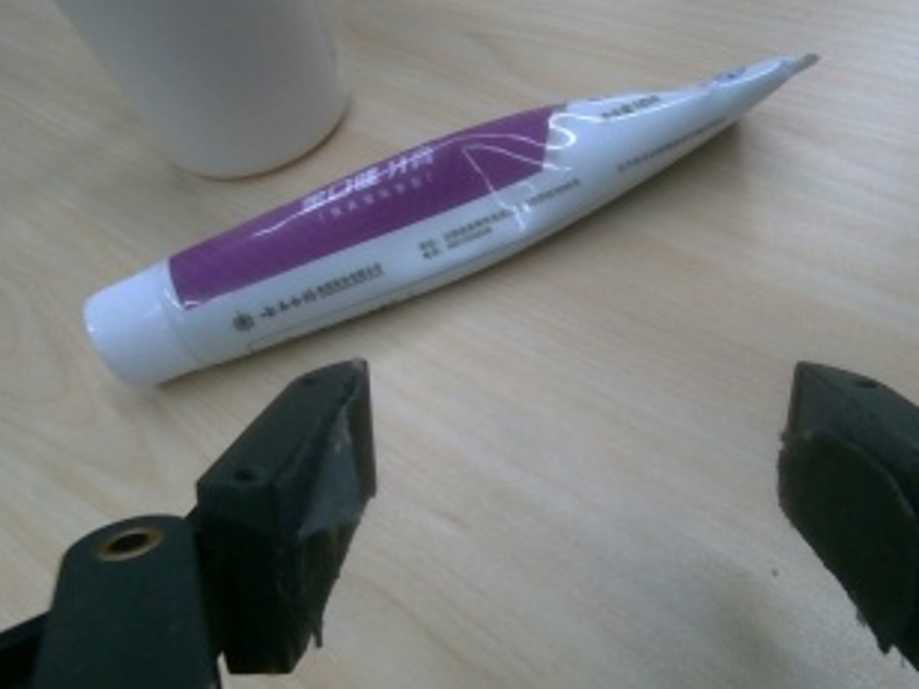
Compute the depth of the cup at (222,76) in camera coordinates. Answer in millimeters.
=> 191mm
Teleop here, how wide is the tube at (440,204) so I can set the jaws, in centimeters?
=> 3.6cm
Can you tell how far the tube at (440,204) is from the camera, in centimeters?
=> 16.8cm
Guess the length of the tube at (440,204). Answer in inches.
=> 7.7in
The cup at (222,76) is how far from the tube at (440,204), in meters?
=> 0.083m
